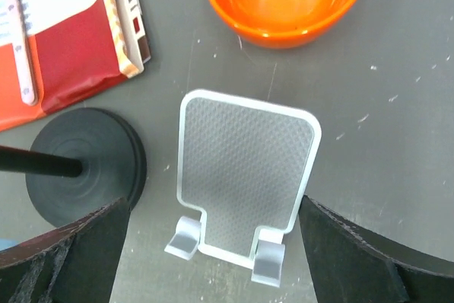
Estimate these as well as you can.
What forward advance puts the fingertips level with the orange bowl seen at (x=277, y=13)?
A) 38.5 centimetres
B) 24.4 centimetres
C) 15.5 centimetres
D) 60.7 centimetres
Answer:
C) 15.5 centimetres
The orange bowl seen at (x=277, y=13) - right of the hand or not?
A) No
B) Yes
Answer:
B) Yes
